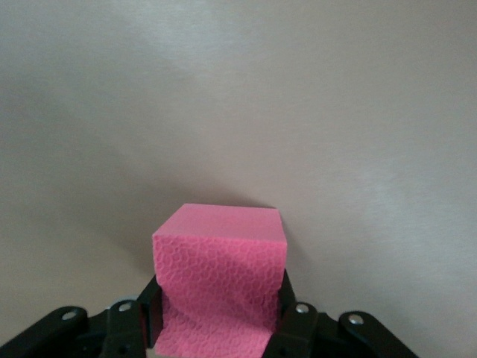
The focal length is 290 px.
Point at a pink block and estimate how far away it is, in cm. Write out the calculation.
Location: (220, 255)
Endpoints: (158, 280), (281, 280)
Span in pixels = 281 − 158 = 123 px
Actual span ≈ 5.4 cm
Distance from the camera = focal length × actual span / span in pixels = 290 × 5.4 / 123 = 12.7 cm
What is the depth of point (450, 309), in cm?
18.5
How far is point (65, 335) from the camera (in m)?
0.098
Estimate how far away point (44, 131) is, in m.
0.184
